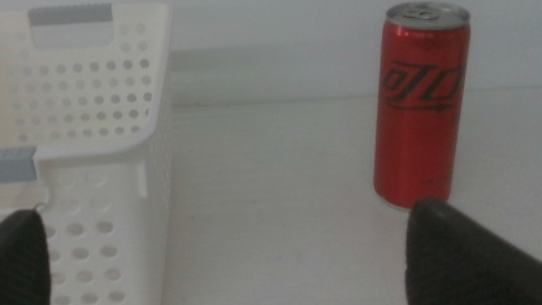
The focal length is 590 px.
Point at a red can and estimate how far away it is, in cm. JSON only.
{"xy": [423, 105], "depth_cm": 39.4}
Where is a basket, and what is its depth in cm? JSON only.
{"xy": [105, 101], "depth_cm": 53.9}
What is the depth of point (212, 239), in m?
0.43
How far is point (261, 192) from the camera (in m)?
0.48
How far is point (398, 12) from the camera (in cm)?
40.6
